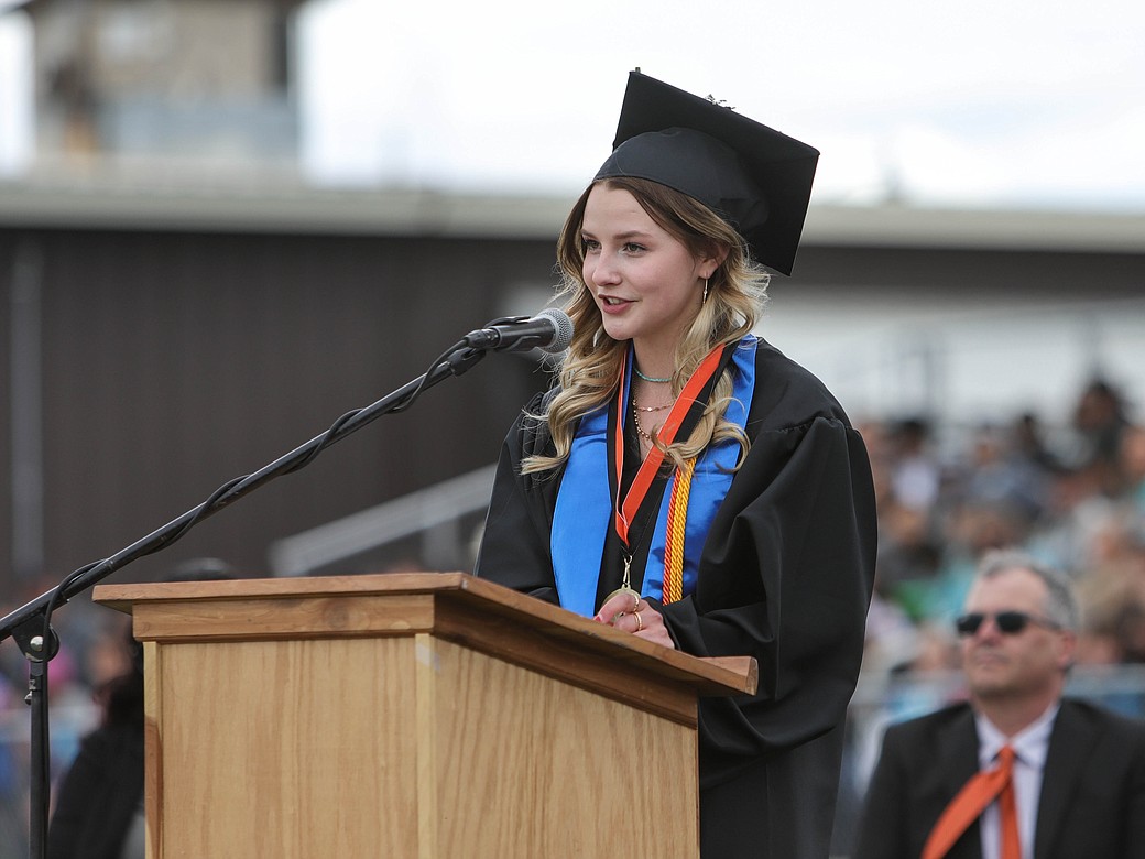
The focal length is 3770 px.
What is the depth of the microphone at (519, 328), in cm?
604.7
